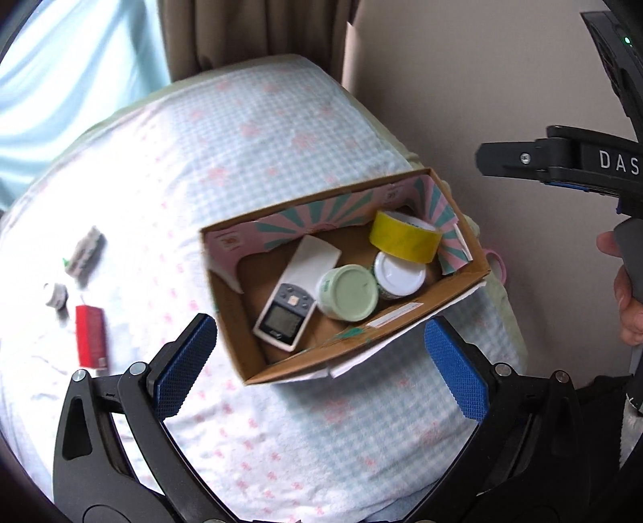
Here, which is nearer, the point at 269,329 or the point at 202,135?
the point at 269,329

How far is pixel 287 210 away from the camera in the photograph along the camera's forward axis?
27.8 cm

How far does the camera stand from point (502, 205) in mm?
420

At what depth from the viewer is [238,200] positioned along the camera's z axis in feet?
1.282

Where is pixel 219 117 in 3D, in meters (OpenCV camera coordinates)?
(-0.224, -0.288, 0.453)

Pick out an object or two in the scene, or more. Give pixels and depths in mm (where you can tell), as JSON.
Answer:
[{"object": "green-lidded jar", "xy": [350, 294], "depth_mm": 290}, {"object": "red box", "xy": [91, 336]}, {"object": "white digital scale", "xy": [295, 294], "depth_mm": 317}, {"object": "small white jar", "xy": [55, 294]}, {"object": "white bottle", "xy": [85, 252]}, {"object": "white-lidded jar", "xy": [400, 276], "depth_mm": 300}]

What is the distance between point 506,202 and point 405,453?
498mm

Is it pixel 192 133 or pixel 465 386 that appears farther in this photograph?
pixel 192 133

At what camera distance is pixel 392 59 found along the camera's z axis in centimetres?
49.2

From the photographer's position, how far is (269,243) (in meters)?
0.324

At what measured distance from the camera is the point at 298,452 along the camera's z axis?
244mm

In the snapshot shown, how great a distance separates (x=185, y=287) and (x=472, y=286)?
0.388 metres

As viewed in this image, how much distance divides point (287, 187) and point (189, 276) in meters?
0.217

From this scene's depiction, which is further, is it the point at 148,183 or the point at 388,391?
the point at 148,183

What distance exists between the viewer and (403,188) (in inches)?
13.21

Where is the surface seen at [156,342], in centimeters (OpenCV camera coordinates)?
(-24.0, 13.7, 28.3)

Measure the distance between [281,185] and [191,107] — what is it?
333 mm

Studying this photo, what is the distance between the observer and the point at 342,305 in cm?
28.3
